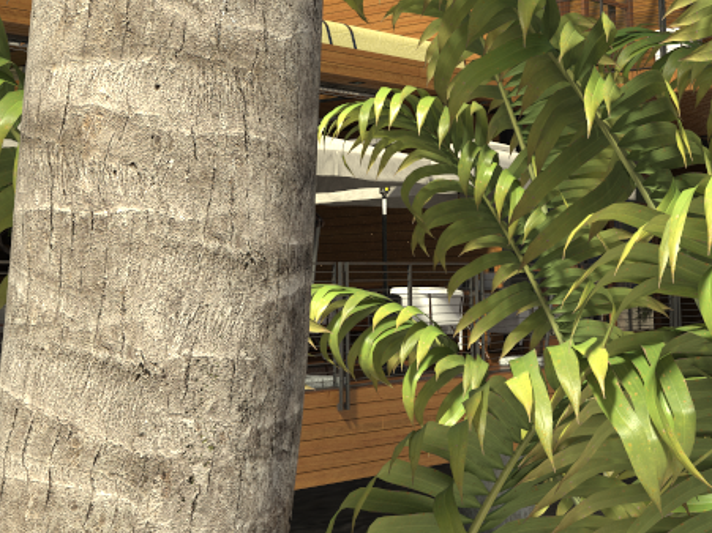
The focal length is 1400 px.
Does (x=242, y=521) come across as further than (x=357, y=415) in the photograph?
No

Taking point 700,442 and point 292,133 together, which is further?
point 700,442

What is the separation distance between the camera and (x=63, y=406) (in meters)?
1.79

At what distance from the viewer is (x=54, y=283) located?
180cm

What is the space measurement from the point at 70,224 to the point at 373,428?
9.77m

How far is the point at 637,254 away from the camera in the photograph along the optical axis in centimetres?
253

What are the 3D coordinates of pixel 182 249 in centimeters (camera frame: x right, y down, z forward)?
(-21, -2, 177)

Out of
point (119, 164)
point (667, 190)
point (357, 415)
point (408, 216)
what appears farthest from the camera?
point (408, 216)

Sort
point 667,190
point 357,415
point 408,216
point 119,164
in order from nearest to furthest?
point 119,164, point 667,190, point 357,415, point 408,216

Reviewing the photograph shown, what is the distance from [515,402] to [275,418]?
3.63ft

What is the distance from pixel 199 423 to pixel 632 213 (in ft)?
3.27

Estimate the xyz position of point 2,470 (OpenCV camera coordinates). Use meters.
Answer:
(-0.44, 0.25, 1.86)

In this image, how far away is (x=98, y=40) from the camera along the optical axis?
1789 millimetres

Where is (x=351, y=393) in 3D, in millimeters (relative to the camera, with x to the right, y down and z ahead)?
(-27, 996, 11276)

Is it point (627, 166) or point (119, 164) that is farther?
point (627, 166)

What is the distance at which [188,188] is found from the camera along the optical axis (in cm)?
177

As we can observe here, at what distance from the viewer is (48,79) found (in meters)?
1.83

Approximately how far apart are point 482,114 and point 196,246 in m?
3.45

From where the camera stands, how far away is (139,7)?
178 centimetres

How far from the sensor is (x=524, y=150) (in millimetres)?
5174

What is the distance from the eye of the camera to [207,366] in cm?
179

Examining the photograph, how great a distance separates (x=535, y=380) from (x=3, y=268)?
18.6m

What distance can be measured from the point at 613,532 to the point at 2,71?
167 cm
